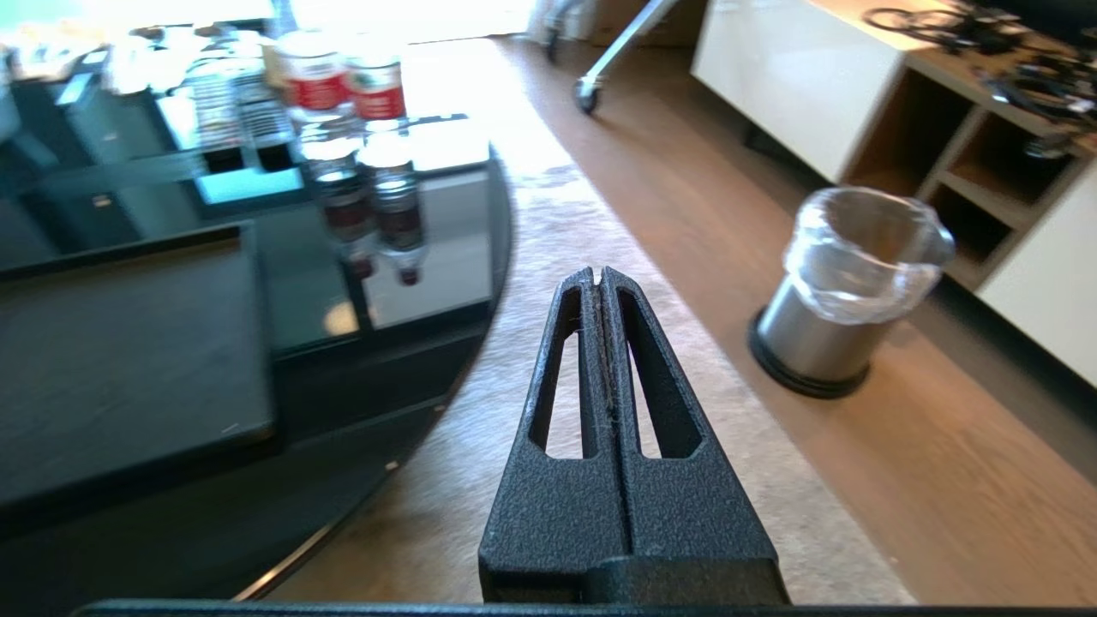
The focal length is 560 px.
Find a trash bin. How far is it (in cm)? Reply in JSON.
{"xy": [848, 283], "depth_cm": 81.8}
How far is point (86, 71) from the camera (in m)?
0.760
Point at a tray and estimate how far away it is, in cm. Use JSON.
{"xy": [119, 361], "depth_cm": 44.2}
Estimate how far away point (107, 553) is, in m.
0.349
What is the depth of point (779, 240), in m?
1.328
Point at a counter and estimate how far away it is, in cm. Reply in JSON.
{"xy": [411, 344], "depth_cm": 47.2}
